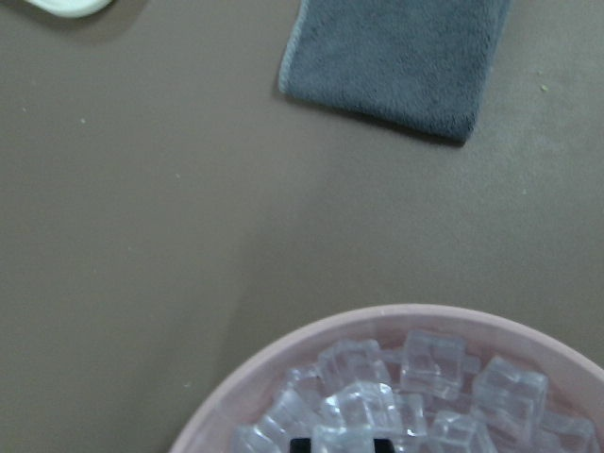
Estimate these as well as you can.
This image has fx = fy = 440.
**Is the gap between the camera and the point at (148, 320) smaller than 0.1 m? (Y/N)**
N

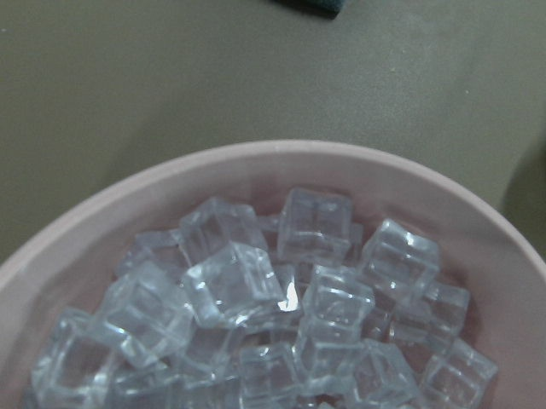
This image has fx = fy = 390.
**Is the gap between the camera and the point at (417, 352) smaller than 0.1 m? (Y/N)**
N

